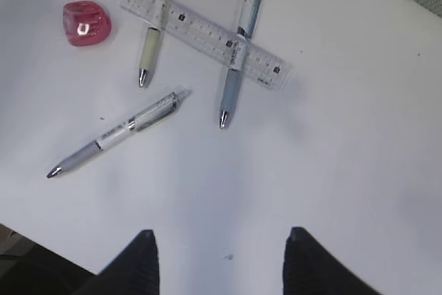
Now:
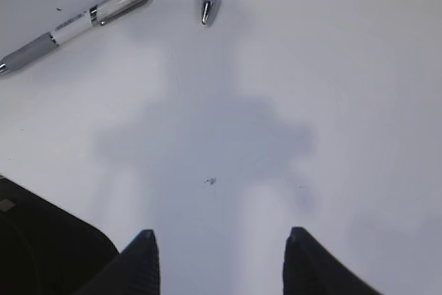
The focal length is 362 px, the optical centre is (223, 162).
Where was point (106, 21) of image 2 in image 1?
[141, 128]
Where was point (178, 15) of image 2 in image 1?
[200, 121]
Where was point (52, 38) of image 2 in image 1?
[98, 145]
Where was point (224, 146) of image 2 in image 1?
[239, 230]
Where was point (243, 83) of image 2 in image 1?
[254, 177]
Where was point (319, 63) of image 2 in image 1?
[318, 159]
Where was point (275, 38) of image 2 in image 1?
[281, 138]
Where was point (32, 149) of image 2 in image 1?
[83, 235]
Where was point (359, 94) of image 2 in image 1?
[353, 185]
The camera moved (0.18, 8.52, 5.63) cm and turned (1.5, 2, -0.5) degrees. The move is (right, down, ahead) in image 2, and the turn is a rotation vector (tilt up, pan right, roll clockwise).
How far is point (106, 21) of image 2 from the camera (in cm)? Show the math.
Same point in image 1: (141, 128)
Lens distortion: small
With the camera's turn undone = (141, 128) rotated by (-1.5, -2, 0.5) degrees = (128, 137)
Shift in y = 137 - 21 = 116 px
Pixels from centre = 137 - 162 = -25 px
Depth = (focal length * move down - pixels from centre * move ahead) / shift = (362 * 8.52 - (-25) * 5.63) / 116 = (3084.24 - (-140.75)) / 116 = 3224.99 / 116 = 27.8 cm
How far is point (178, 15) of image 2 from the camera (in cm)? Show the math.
Same point in image 1: (200, 121)
Lens distortion: small
With the camera's turn undone = (200, 121) rotated by (-1.5, -2, 0.5) degrees = (188, 130)
Shift in y = 130 - 15 = 115 px
Pixels from centre = 130 - 162 = -32 px
Depth = (focal length * move down - pixels from centre * move ahead) / shift = (362 * 8.52 - (-32) * 5.63) / 115 = (3084.24 - (-180.16)) / 115 = 3264.4 / 115 = 28.4 cm
